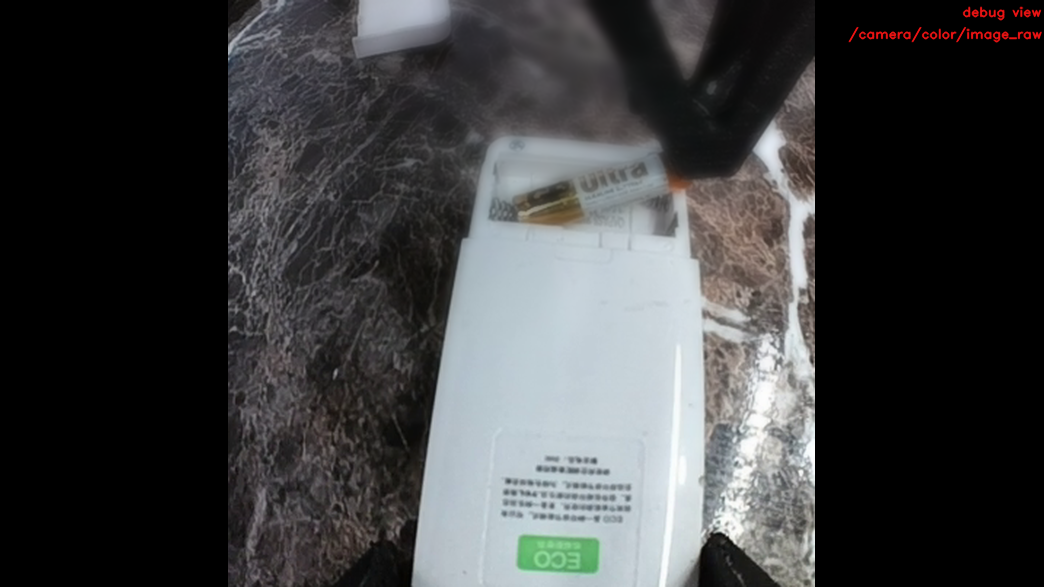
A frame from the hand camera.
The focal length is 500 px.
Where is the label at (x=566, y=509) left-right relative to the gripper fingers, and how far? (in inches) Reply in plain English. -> 0.1 inches to the right, more or less.
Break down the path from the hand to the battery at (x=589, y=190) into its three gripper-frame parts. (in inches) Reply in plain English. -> It needs 0.4 inches to the right, 2.5 inches up and 2.2 inches forward.
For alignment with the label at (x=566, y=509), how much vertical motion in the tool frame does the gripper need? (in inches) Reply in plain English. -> 0.7 inches up relative to the gripper axis.
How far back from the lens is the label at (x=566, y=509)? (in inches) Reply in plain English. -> It's 3.4 inches away.
